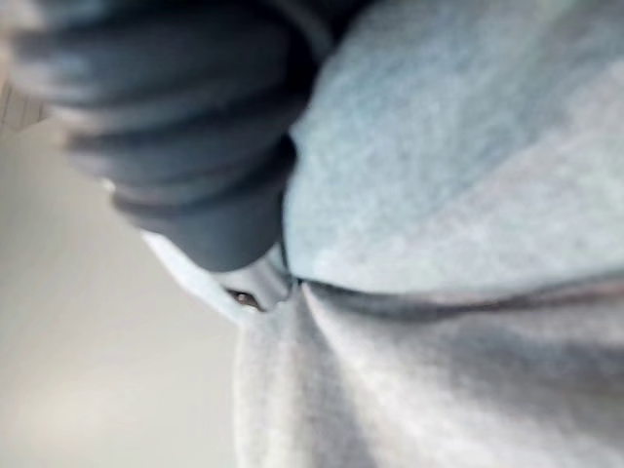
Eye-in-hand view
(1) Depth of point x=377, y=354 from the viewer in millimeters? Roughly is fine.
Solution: Around 81 millimeters
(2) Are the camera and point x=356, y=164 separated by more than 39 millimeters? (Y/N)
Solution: Y
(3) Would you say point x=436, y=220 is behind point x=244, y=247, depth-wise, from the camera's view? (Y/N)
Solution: N
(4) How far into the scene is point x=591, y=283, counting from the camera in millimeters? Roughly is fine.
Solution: Around 63 millimeters
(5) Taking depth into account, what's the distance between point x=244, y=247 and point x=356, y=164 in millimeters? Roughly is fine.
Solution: Around 39 millimeters
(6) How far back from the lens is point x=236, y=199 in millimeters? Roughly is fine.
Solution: Around 71 millimeters
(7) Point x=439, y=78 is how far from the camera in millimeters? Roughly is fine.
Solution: Around 58 millimeters
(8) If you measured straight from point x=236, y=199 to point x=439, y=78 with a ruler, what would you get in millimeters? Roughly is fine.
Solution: Around 50 millimeters
